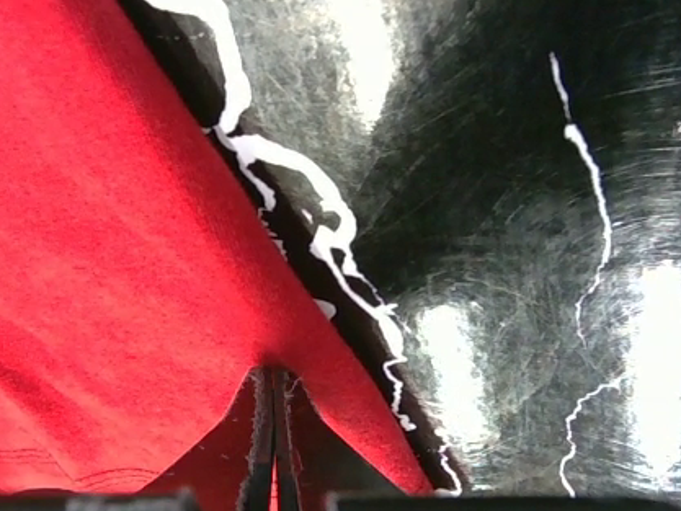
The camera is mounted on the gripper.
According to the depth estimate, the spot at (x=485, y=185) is 0.10 metres from the camera.
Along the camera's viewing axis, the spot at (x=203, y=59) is 0.10 metres out.
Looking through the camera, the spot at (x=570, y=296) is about 0.11 metres away.
